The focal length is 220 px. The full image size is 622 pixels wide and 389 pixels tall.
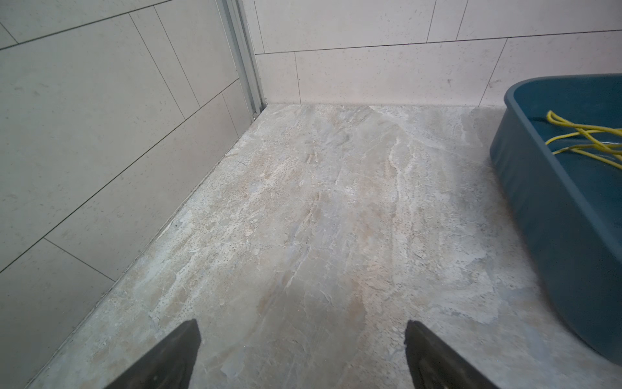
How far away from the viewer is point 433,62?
335 mm

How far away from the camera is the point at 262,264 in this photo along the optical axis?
20.5cm

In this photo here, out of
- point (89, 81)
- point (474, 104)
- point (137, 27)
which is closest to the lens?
point (89, 81)

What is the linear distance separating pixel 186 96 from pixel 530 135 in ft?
1.32

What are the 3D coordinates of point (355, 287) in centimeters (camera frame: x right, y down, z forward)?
(4.6, 6.1, 17.9)

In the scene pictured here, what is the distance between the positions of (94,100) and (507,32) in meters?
0.51

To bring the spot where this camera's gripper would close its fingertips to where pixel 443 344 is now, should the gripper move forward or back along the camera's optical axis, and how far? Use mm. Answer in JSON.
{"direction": "back", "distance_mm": 23}

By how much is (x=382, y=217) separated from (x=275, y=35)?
360 millimetres

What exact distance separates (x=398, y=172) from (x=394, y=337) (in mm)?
168

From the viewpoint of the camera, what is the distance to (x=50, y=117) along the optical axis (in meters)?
0.20

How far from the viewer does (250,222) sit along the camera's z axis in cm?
24.0

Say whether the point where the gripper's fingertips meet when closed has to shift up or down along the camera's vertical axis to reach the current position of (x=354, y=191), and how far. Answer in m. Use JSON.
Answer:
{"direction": "up", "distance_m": 0.068}

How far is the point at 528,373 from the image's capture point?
0.13 meters

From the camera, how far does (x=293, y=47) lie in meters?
0.39

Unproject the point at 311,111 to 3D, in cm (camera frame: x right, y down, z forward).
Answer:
(1.9, -15.8, 38.4)

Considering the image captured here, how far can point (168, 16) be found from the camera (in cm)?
29.1

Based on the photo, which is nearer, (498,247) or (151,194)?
(498,247)

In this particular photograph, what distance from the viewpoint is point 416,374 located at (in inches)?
3.22

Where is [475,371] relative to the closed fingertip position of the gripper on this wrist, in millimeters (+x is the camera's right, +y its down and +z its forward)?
(50, -8, -33)

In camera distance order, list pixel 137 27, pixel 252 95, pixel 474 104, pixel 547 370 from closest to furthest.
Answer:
pixel 547 370 < pixel 137 27 < pixel 474 104 < pixel 252 95

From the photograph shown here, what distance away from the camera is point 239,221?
0.800ft

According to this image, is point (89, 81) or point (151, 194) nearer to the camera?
point (89, 81)

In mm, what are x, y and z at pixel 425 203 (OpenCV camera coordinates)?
(128, -3, 221)

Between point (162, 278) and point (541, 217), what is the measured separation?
1.045 ft

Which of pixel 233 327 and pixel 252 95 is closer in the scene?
pixel 233 327

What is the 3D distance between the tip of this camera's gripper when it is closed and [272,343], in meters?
0.08

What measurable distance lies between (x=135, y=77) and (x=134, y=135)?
0.211 ft
